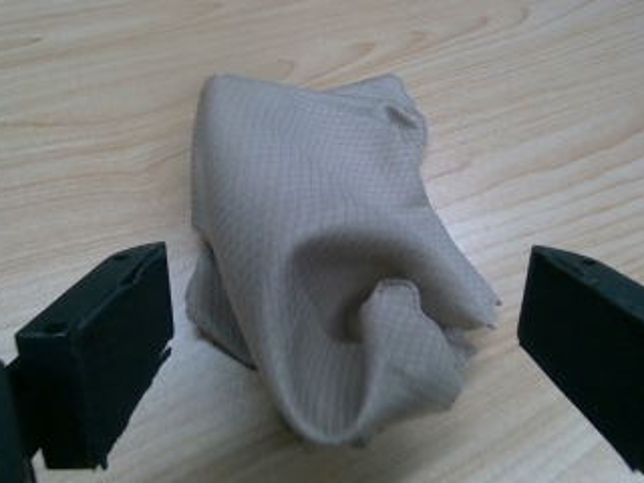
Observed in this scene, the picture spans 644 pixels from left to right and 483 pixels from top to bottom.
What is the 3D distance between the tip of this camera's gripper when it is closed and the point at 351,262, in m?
0.011

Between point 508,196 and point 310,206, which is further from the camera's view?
point 508,196

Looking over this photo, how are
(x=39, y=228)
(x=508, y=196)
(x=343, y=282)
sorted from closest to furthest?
(x=343, y=282) → (x=39, y=228) → (x=508, y=196)

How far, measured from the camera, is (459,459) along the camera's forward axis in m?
0.138

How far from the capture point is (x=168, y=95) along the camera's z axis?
0.208 meters

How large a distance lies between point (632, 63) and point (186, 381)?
30.3 centimetres

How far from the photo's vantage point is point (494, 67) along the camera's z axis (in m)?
0.249

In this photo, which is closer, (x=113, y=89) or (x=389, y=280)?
(x=389, y=280)

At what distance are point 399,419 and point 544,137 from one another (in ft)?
0.571

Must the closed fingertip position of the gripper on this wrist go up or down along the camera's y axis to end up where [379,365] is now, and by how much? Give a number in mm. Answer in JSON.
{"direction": "down", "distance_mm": 23}

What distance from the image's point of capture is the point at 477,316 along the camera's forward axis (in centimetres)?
14.1

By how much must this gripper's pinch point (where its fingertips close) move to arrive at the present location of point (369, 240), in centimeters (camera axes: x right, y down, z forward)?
(0.9, -0.8, 0.8)

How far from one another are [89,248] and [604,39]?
31.6 centimetres

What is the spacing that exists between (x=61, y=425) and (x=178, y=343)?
0.272 feet

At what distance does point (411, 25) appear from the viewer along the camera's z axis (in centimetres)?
26.3

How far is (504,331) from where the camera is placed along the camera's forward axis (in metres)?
0.164

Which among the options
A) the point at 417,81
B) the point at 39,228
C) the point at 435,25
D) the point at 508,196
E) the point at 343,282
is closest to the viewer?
the point at 343,282

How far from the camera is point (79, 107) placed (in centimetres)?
19.7

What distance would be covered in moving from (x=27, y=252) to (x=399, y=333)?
0.137 m

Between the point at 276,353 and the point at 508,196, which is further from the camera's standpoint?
the point at 508,196

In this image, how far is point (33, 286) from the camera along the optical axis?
0.492 ft

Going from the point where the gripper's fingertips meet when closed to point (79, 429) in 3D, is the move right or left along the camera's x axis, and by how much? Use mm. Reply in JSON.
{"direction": "left", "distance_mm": 41}

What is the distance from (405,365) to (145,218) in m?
0.116

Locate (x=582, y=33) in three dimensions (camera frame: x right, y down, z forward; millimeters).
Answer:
(163, -130, 279)

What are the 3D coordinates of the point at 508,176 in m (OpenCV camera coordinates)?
(0.086, -0.030, 0.206)

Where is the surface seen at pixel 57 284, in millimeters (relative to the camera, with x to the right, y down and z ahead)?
(-95, 16, 152)

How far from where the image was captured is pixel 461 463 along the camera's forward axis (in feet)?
0.453
